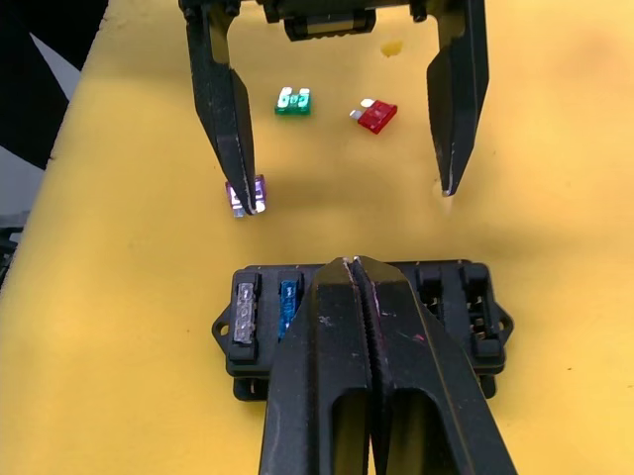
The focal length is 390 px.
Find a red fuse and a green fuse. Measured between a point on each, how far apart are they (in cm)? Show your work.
Red fuse: at (376, 116), depth ≈ 19.6 cm
Green fuse: at (293, 100), depth ≈ 20.3 cm
Difference across the image ≈ 4.4 cm
Depth difference = 20.3 - 19.6 = 0.7 cm
Distance = sqrt(difference across the image^2 + depth difference^2) = sqrt(4.4^2 + 0.7^2) = 4.5 cm
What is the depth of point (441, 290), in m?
0.134
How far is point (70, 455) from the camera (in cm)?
14.0
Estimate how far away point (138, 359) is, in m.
0.153
